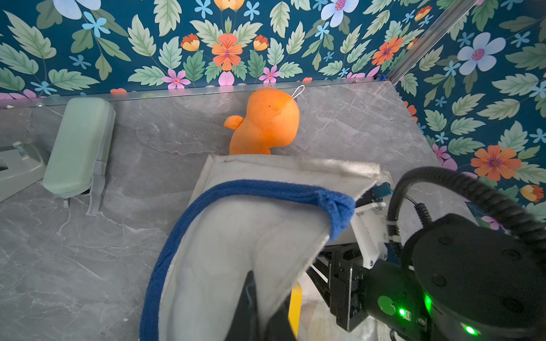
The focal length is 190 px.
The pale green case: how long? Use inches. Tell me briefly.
Best guess, 7.4 in.
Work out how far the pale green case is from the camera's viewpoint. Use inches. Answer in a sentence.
It's 12.8 in away.
